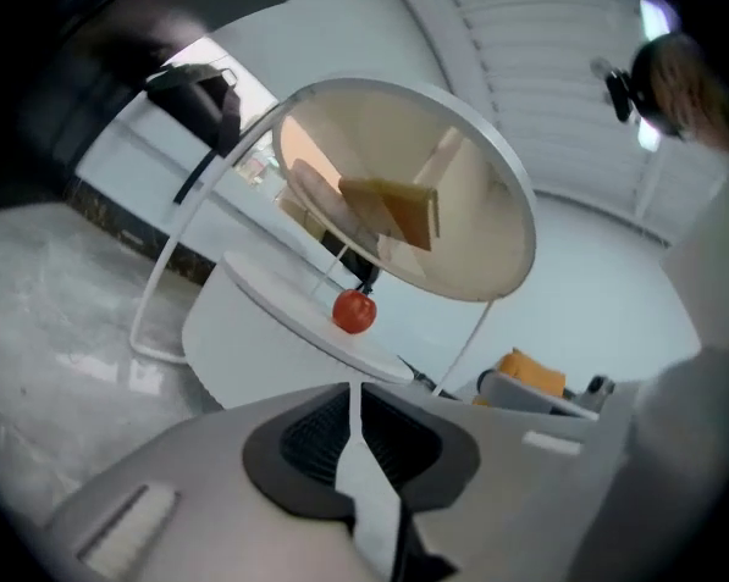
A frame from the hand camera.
### How much farther away does the surface at (x=198, y=291) sit than the apple at (x=355, y=312)? Measure in cm.
Just about 19.2 cm.

### What's the distance from my viewpoint to the surface at (x=504, y=341)? Measure in cm.
148.4 cm.

### how far away is the surface at (x=198, y=291) from the apple at (x=355, y=312)
Measure in cm.
My estimate is 57.5 cm.

### Which is the more faraway one, the surface at (x=517, y=182) or the surface at (x=460, y=334)?
The surface at (x=460, y=334) is deeper.

### Which lies at the greater depth: the surface at (x=415, y=354) or the surface at (x=506, y=393)?
the surface at (x=415, y=354)

### Give me the range from the camera to the surface at (x=500, y=294). Measure in cm.
32.5 cm.

### Please estimate how far the surface at (x=500, y=294) lies from the surface at (x=415, y=354). Measure in cm.
Close to 167.4 cm.

